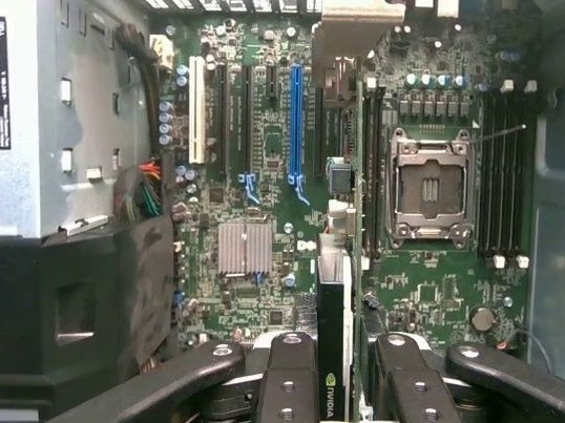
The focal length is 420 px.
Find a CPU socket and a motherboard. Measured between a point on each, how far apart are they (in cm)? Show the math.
CPU socket: pixel (429, 173), depth: about 35.3 cm
Motherboard: pixel (266, 150), depth: about 35.1 cm
Gap across the image: about 14.0 cm
Depth gap = 35.3 - 35.1 = 0.2 cm
Distance = sqrt(gap across the image^2 + depth gap^2) = sqrt(14.0^2 + 0.2^2) = 14.0 cm
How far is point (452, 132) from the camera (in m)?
0.354
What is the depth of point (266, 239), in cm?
35.0
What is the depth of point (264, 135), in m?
0.350
